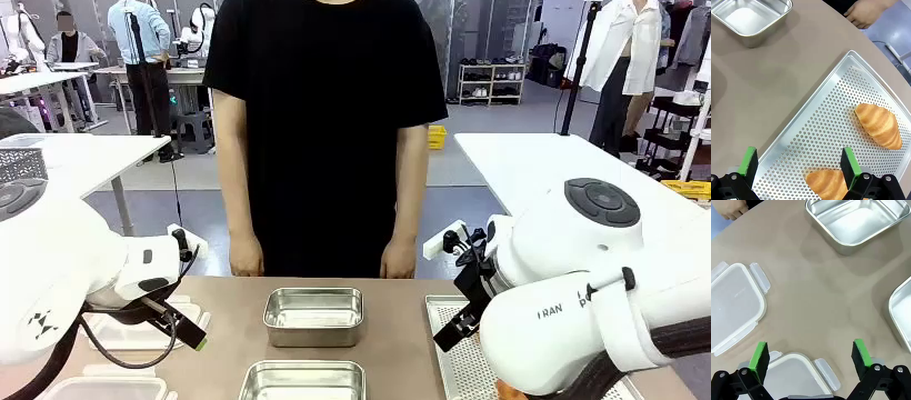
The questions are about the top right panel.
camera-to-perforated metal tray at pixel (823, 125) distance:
28 cm
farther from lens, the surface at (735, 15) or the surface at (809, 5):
the surface at (809, 5)
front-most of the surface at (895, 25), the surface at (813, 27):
the surface at (813, 27)
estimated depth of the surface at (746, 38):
22 cm
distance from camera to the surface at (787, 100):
27 cm
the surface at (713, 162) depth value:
21 cm
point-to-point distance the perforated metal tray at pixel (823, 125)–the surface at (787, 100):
8 cm
